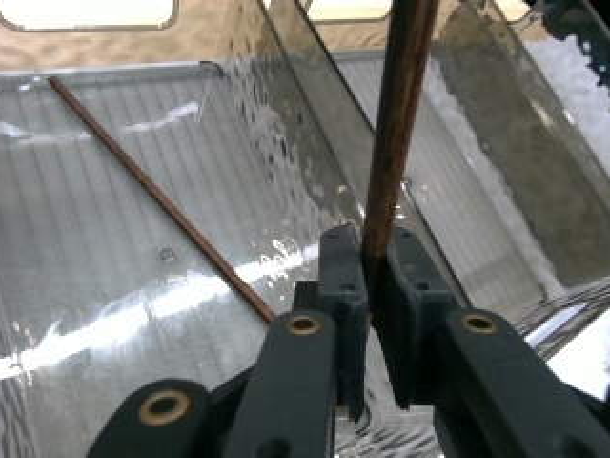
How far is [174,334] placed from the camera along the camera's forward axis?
21.1cm

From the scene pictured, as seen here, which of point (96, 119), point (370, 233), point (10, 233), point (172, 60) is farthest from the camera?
point (172, 60)

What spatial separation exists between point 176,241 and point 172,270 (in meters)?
0.02

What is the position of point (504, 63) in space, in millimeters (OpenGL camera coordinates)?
(147, 121, -293)

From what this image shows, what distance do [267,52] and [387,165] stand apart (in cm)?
18.0

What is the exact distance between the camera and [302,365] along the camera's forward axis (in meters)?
0.06

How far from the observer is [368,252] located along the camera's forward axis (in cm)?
9.1

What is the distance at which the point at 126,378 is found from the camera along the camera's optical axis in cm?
19.6

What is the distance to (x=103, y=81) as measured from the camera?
0.26 m

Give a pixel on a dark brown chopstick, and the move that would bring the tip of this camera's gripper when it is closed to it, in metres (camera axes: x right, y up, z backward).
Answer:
(395, 144), offset (-0.002, 0.022, 0.040)

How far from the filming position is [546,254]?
30.5 centimetres

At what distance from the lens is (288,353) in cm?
6.3

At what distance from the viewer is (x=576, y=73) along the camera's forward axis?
408 millimetres

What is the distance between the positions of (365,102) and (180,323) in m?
0.22

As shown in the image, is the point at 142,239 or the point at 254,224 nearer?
the point at 142,239

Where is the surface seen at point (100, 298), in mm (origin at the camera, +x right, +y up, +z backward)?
(-100, -34, -207)

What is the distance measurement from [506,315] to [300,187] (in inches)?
7.10

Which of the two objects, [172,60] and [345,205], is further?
[172,60]
